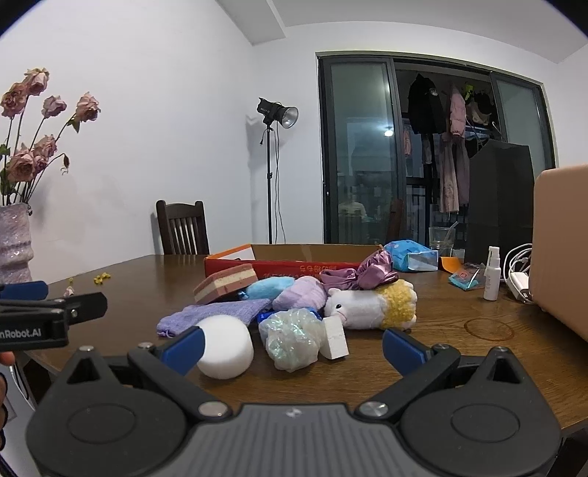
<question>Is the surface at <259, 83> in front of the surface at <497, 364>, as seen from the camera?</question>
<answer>No.</answer>
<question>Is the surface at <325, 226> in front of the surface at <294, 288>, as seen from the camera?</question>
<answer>No.</answer>
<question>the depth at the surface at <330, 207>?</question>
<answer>Roughly 2.15 m.</answer>
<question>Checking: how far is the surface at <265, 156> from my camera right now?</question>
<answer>Roughly 2.09 m.</answer>
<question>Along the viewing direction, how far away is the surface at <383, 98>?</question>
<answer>Roughly 1.91 m.</answer>
